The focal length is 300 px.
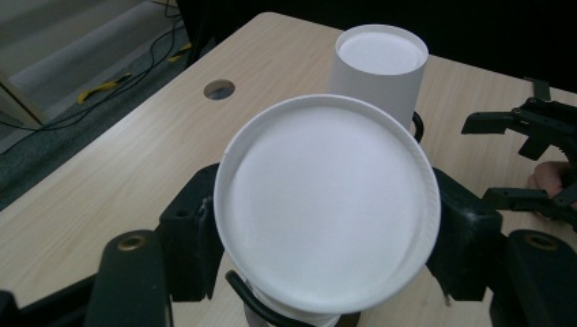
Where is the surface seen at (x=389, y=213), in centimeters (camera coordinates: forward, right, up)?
(7.1, 2.4, -1.2)

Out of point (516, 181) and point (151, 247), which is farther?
point (516, 181)

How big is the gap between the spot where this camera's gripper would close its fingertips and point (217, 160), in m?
0.286

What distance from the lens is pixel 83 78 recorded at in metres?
1.562

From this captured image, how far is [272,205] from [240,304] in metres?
0.241

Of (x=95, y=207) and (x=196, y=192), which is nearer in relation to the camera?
(x=196, y=192)

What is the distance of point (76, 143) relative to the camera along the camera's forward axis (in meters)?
1.318

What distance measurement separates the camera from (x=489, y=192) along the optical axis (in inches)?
9.29

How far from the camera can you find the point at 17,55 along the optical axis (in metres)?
1.193

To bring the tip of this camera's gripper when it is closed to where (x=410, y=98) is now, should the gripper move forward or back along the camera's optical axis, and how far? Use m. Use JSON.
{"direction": "forward", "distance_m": 0.061}

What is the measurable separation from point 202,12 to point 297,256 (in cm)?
155.2

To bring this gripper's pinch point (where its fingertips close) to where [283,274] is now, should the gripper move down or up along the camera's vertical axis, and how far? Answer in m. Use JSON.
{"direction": "down", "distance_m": 0.018}

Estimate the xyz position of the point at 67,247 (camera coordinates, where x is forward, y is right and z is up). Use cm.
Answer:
(31.4, -23.8, -8.9)

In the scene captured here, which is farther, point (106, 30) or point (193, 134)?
point (106, 30)

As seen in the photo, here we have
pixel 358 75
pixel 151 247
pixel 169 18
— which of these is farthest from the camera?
pixel 169 18

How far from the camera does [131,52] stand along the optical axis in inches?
68.58

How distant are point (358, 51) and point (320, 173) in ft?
0.412

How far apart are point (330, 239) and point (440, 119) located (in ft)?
1.320

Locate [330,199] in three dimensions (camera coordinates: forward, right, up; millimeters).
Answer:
(72, 10, -9)

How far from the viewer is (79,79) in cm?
154.8

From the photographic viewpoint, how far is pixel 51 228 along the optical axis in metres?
0.328

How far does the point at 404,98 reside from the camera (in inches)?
6.74

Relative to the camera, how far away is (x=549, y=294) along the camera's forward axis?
4.9cm

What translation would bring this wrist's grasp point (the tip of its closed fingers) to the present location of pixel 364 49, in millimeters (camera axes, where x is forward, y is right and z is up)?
(61, 35, 75)

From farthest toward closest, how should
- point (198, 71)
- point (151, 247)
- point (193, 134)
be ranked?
point (198, 71), point (193, 134), point (151, 247)

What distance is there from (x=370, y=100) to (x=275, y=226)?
123 mm
